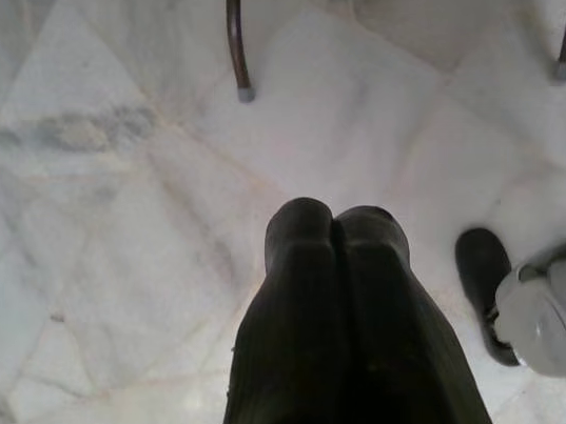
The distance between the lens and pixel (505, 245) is 0.589 meters.
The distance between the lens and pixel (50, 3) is 0.824 meters.
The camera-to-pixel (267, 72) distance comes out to 0.678 meters.
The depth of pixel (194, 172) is 0.718 meters.
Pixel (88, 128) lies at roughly 0.783 meters from the camera.
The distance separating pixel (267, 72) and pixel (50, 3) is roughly 0.475 meters.
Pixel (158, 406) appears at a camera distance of 0.749 meters.
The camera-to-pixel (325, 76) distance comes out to 0.652 meters.
